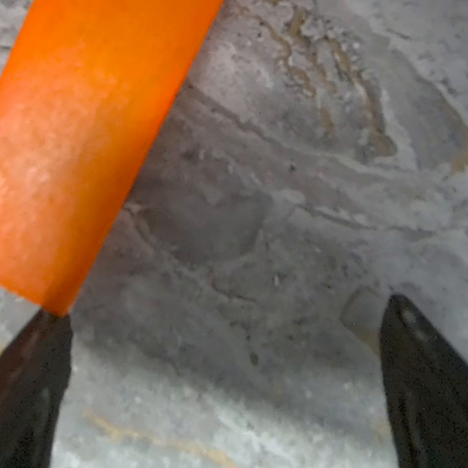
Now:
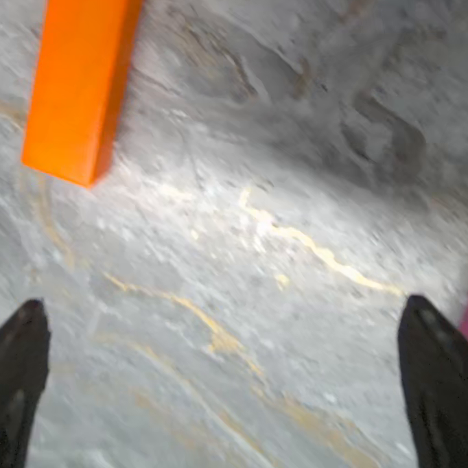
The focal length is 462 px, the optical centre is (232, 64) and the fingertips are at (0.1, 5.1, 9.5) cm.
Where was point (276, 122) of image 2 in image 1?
[418, 199]
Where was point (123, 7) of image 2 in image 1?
out of view
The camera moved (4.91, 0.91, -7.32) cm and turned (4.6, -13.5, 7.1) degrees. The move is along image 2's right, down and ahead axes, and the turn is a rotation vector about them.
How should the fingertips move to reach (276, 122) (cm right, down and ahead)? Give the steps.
In image 1: (418, 199)
Lens distortion: small
Without the rotation = (418, 199) rotated by (-4.6, 13.5, -7.1) degrees = (590, 227)
Shift in x = 590 − 276 = 314 px
Pixels from centre = 590 − 232 = 358 px
Depth = (focal length × move right − pixels from centre × move ahead) ÷ shift = (462 × 4.91 − 358 × (-7.32)) ÷ 314 = (2268.42 − (-2620.56)) ÷ 314 = 4888.98 ÷ 314 = 15.6 cm
Right of the camera ≈ 1.5 cm
Down from the camera ≈ 1.8 cm
Offset = (right, down, depth) − fingertips = (1.5, 1.8, 15.6) − (0.1, 5.1, 9.5) = (1.4, -3.3, 6.1) cm
Between the fingers? no
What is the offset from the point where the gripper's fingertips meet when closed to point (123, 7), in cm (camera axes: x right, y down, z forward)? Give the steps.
In image 1: out of view, so can't triangulate
Estimated depth ≈ 15.0 cm
Right of the camera ≈ -3.5 cm
Down from the camera ≈ -1.7 cm
Offset = (right, down, depth) − fingertips = (-3.5, -1.7, 15.0) − (0.1, 5.1, 9.5) = (-3.6, -6.8, 5.5) cm
Between the fingers? no
